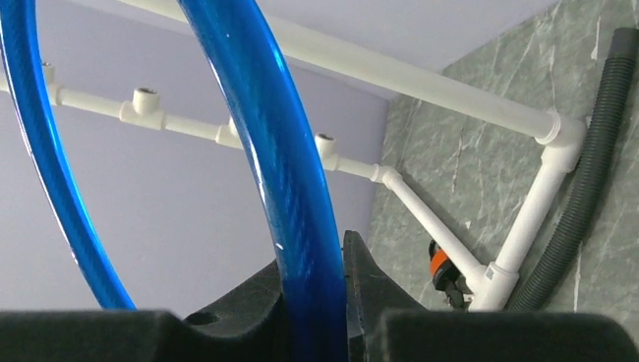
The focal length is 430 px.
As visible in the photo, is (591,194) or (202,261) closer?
(591,194)

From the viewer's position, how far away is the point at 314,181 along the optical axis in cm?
8.4

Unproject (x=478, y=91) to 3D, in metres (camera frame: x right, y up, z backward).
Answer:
(0.143, 0.080, -0.374)

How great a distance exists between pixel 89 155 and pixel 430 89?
636 millimetres

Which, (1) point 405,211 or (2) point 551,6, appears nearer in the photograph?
(2) point 551,6

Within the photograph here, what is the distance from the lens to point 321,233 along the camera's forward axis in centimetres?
8.6

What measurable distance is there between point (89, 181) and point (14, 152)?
0.400 ft

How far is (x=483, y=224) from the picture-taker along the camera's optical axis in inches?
21.17

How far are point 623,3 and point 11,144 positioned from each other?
0.886 m

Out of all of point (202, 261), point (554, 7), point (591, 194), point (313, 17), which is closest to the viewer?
point (591, 194)

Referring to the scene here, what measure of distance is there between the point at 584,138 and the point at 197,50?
68.6 centimetres

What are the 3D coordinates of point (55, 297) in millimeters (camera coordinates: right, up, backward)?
(-438, -194, -731)

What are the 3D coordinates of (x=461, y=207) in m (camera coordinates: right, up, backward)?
(0.200, -0.037, -0.589)

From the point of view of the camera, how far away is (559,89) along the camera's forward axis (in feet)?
1.514

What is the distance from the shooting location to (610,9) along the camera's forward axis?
416 millimetres

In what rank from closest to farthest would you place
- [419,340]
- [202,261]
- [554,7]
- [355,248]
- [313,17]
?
[419,340] < [355,248] < [554,7] < [313,17] < [202,261]

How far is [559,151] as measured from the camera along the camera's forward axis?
405 millimetres

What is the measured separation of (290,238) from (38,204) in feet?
2.622

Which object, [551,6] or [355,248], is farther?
[551,6]

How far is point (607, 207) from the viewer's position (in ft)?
1.233

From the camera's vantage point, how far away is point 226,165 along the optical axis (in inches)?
32.45

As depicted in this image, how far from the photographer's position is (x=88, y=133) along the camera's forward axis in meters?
0.766

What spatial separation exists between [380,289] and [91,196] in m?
0.782
